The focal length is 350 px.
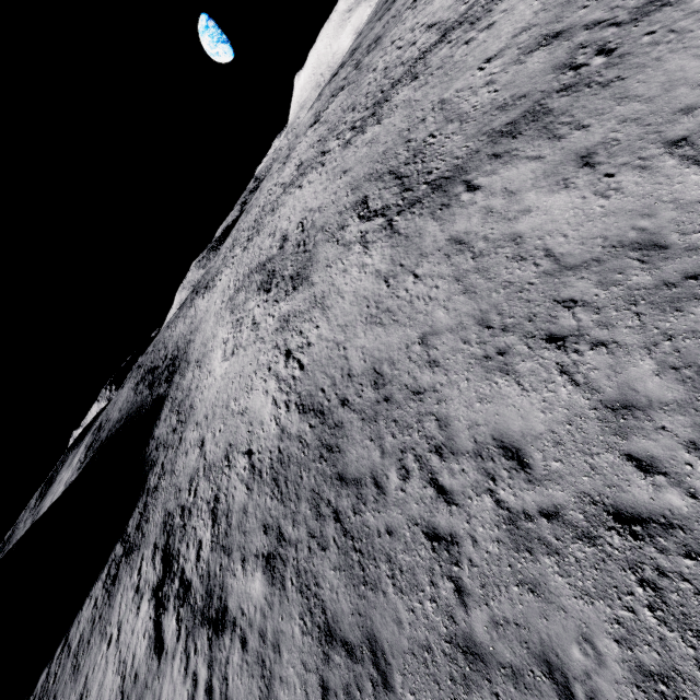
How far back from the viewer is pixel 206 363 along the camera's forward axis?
36.8m

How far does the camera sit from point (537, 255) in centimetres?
1034

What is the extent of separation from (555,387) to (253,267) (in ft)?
122

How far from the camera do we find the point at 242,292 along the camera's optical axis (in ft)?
127

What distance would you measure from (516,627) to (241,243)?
199 feet

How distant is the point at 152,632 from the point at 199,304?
182ft

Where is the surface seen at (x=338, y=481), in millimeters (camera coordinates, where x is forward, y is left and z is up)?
(11984, 393, -4513)

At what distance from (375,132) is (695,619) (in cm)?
2996

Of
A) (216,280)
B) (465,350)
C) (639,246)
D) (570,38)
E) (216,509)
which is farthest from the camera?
(216,280)

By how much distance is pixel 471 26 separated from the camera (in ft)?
71.1

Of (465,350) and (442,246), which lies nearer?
(465,350)

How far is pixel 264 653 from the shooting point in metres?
10.8

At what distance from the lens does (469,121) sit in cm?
1666

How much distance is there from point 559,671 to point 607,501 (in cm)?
301

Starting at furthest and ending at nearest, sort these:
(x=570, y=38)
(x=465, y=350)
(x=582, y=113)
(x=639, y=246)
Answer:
(x=570, y=38), (x=582, y=113), (x=465, y=350), (x=639, y=246)

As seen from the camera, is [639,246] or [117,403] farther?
[117,403]

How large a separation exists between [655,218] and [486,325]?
4.56 metres

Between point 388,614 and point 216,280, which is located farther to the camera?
point 216,280

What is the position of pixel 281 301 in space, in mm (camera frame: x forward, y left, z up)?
(25000, 4883, 3477)

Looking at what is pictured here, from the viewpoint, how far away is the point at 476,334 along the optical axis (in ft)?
34.9

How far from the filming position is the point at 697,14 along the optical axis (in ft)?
32.8

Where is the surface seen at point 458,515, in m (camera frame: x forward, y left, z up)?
(8.49, -2.64, -4.02)

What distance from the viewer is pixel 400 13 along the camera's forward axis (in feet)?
143
